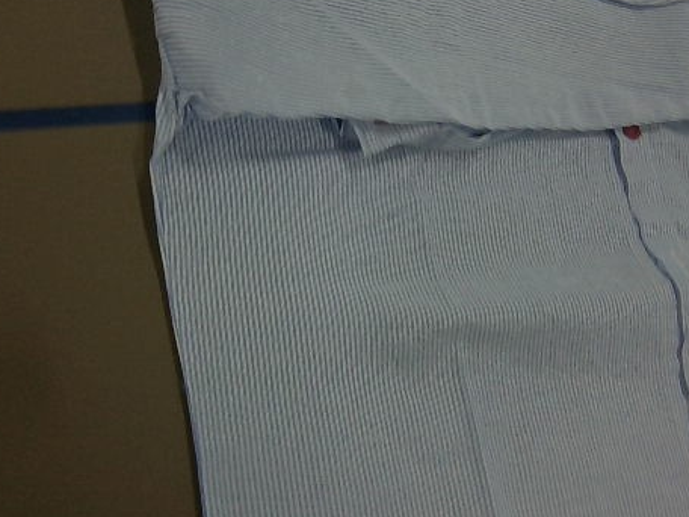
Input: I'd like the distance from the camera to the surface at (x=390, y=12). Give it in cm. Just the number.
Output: 37.3
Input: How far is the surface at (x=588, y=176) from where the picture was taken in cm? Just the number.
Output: 39.6
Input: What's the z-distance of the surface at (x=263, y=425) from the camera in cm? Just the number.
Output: 30.5
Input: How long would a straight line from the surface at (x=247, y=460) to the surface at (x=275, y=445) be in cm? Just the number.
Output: 1.4
